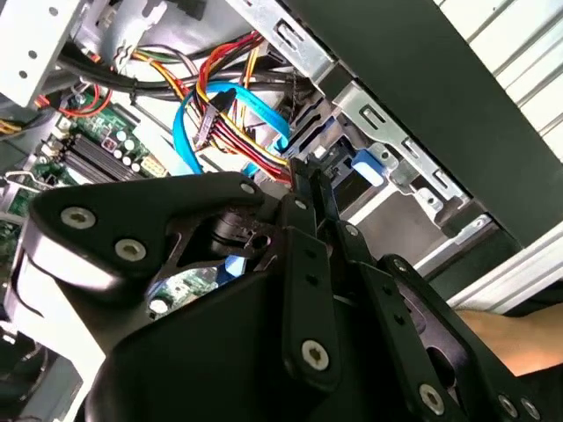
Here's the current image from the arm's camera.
Let me know the depth of the spot at pixel (222, 185). Use cm. Number only.
Answer:
11.1
How far into the scene is the spot at pixel (442, 119), counting from the camera, in cm? Number only.
Answer:
14.1
In this picture, how far from the camera is the spot at pixel (455, 351), in cm? Number only.
Answer:
9.6
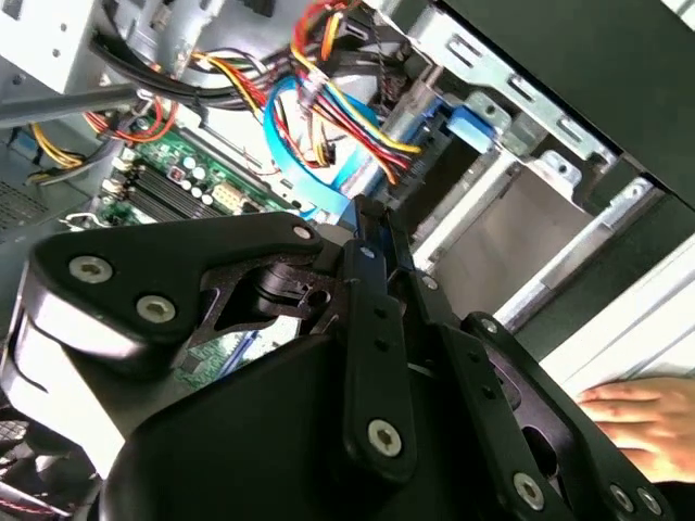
Let me know the depth of the spot at pixel (504, 92). Use cm. Number only.
Answer:
14.2
How far into the scene is the spot at pixel (320, 74), counting from the camera, in cm? Number only.
Answer:
14.8
In this picture, how far from the camera is the spot at pixel (310, 293), in cm? Number only.
Answer:
11.3
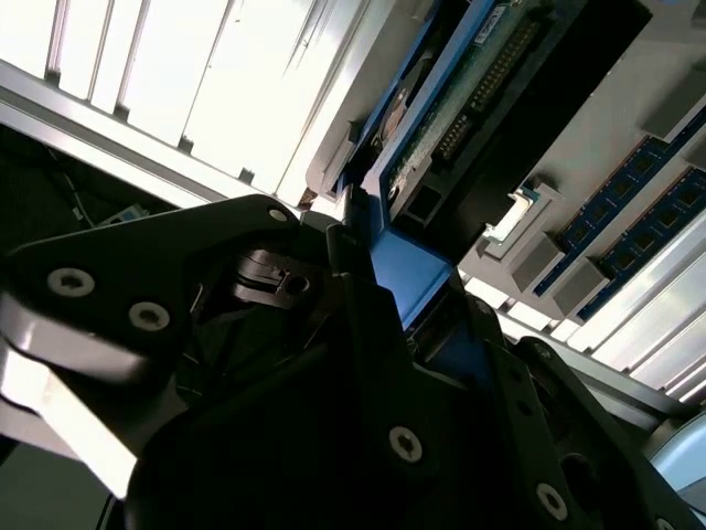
Let me know the depth of the spot at pixel (517, 304). Use cm. Number only.
Answer:
30.8
How far into the scene is the spot at pixel (595, 393), counting from the camera, in cm? Number only.
Answer:
34.8
In this picture, how far from the camera is the spot at pixel (601, 295), in cm? Number only.
Answer:
26.6
